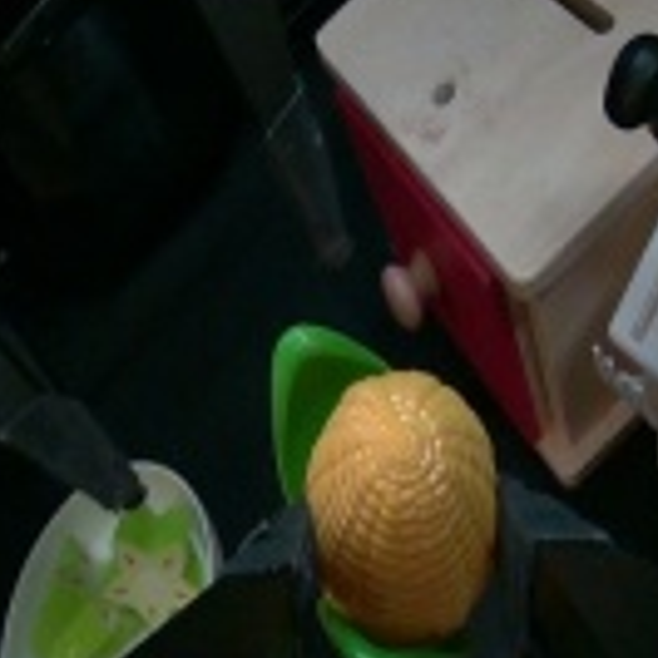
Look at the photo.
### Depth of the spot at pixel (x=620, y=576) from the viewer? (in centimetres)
~9.9cm.

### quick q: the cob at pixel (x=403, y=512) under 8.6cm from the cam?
No.

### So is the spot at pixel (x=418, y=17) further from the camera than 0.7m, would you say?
No.

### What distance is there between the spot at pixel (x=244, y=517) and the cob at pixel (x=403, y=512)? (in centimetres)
~23.6cm.

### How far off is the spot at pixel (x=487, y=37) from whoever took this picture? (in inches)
~10.7in.

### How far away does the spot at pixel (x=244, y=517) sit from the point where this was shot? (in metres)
~0.350m.

